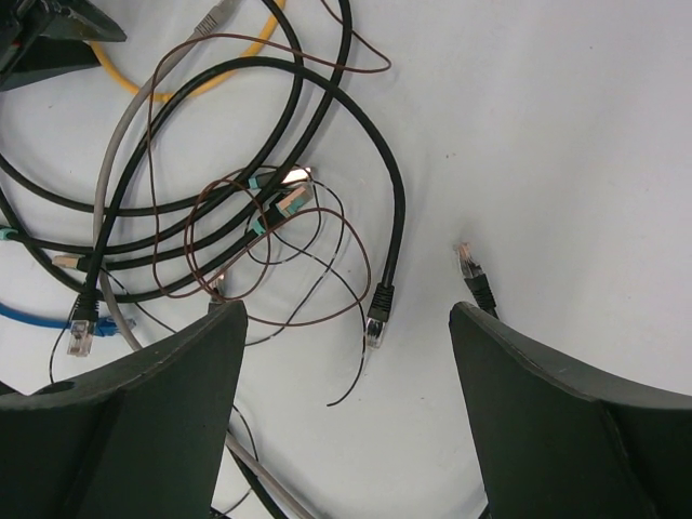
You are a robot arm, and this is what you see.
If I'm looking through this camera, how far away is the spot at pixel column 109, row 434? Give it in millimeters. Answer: 66mm
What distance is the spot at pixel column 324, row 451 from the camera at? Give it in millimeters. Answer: 278mm
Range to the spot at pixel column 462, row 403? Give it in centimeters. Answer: 26.2cm
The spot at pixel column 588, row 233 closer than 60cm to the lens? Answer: yep
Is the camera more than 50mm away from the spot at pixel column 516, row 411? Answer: yep
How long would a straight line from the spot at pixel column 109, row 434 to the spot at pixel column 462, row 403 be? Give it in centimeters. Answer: 23.1cm
